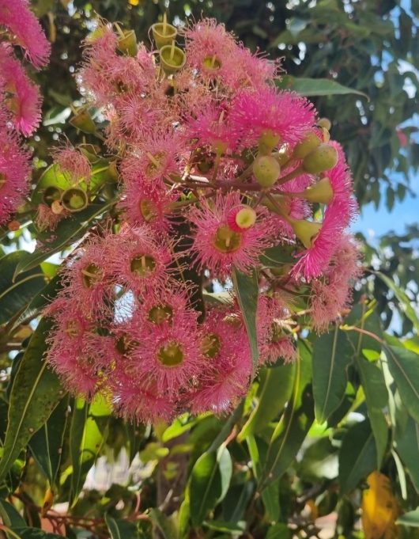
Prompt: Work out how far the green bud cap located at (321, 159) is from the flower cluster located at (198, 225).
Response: 53 mm.

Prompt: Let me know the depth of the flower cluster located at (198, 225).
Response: 338 mm.

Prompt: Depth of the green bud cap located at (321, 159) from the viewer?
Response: 341 mm.

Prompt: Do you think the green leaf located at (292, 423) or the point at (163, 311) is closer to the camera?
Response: The point at (163, 311).

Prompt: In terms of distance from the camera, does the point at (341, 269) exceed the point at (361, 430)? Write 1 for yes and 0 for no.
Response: 0

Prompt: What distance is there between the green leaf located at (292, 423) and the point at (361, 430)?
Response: 67 mm.

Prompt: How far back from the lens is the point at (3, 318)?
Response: 444 mm.

